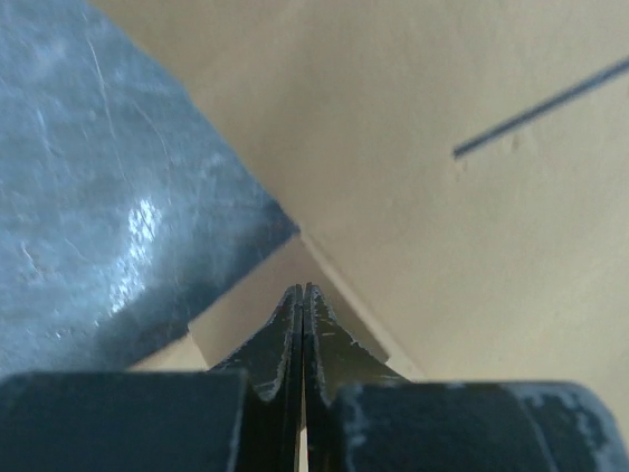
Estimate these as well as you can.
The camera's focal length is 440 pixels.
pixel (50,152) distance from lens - 0.22 m.
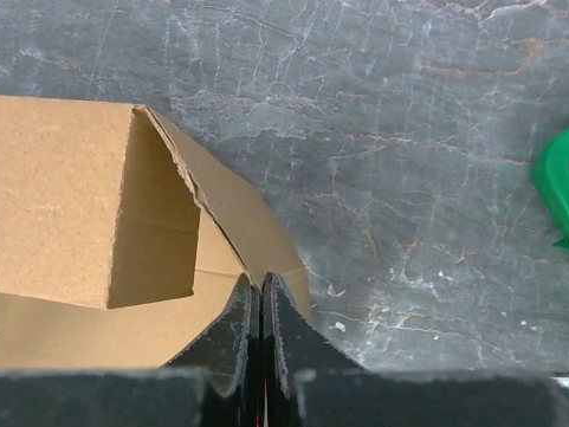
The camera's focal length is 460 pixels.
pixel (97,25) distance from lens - 0.32 m.
